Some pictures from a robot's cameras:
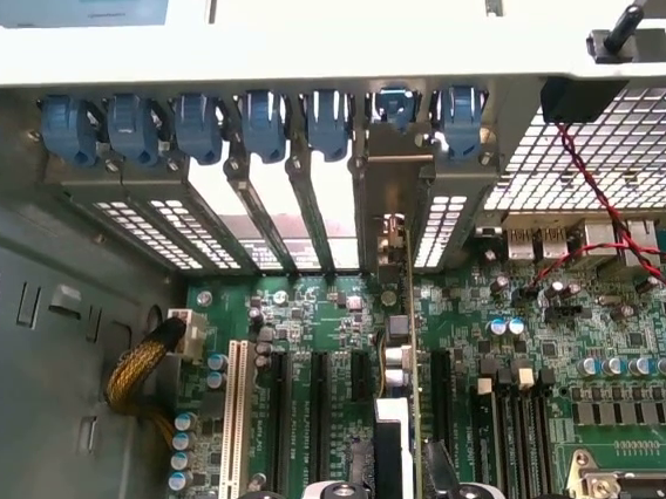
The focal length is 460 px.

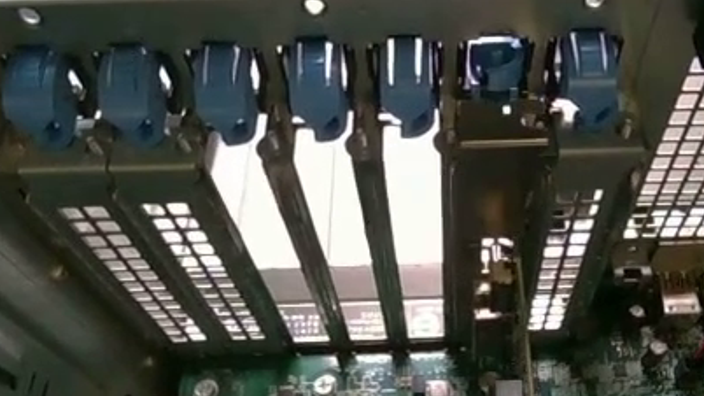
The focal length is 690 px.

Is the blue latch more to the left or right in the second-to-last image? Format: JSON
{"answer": "left"}

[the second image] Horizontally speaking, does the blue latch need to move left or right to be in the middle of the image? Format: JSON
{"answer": "left"}

